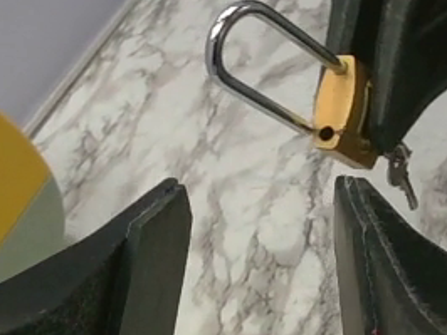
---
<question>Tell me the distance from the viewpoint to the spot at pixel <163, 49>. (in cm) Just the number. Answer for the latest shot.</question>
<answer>83.1</answer>
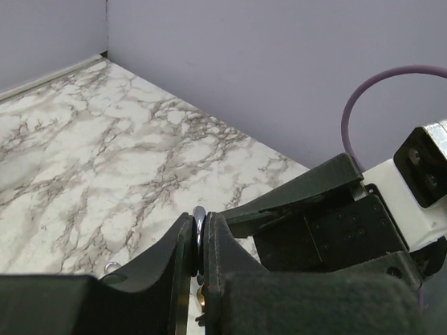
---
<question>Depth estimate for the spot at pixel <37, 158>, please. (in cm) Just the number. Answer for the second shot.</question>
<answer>55.3</answer>
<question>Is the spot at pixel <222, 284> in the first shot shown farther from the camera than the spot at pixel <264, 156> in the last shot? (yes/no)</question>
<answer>No</answer>
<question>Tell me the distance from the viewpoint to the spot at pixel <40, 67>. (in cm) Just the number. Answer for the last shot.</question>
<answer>71.6</answer>
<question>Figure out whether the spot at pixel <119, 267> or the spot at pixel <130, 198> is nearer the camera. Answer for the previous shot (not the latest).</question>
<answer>spot at pixel <119, 267></answer>
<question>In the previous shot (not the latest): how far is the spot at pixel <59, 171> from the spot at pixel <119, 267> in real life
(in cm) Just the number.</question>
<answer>67.6</answer>
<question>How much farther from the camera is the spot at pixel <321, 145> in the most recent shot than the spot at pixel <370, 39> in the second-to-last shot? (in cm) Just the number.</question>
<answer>52.8</answer>
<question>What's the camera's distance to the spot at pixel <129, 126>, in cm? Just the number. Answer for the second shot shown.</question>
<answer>67.8</answer>
